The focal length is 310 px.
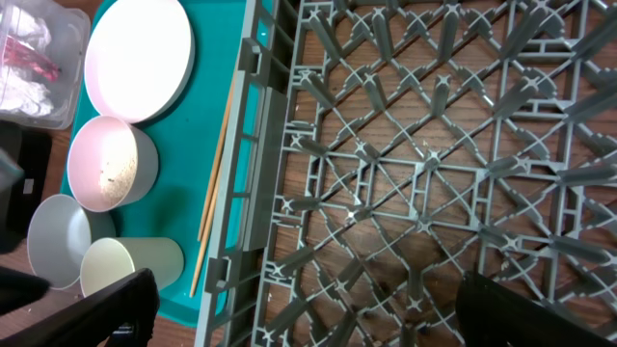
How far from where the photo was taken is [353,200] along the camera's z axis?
0.32 m

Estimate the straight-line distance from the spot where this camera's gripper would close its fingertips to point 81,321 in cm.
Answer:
5.6

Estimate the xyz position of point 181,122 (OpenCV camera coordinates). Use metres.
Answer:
(-0.161, -0.064, 0.405)

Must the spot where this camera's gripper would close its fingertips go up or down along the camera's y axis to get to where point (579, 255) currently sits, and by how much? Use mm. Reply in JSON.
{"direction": "down", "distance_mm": 22}

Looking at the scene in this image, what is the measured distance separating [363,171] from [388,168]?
0.081 ft

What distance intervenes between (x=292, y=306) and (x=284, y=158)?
15.1 centimetres

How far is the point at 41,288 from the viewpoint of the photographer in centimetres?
24.0

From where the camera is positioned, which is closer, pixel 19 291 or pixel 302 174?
pixel 19 291

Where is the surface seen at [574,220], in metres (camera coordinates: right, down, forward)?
(0.216, 0.039, 0.249)

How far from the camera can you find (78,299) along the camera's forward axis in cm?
44.5

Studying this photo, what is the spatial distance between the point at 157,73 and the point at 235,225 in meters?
0.23

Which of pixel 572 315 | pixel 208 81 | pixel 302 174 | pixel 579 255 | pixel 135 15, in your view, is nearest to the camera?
pixel 579 255

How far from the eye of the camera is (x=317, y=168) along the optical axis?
335 mm

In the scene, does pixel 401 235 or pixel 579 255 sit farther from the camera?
pixel 401 235

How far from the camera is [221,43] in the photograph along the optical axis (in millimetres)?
394

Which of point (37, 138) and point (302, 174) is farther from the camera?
point (37, 138)

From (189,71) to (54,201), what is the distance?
0.25 metres

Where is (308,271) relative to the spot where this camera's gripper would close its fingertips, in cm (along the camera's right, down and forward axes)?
(0.3, 7.0, 23.5)

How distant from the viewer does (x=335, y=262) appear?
32.1 cm

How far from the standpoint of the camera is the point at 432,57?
0.994ft

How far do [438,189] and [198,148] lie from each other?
281 millimetres

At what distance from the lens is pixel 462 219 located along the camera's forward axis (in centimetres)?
28.2

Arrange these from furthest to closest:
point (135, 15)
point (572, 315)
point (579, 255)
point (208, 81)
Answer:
point (135, 15), point (208, 81), point (572, 315), point (579, 255)

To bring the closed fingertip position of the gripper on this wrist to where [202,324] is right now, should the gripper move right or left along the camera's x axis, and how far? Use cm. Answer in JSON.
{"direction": "left", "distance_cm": 8.5}

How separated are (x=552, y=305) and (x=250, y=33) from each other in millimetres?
333

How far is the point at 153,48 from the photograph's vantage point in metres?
0.42

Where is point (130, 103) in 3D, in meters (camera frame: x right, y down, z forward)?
(-0.241, -0.094, 0.429)
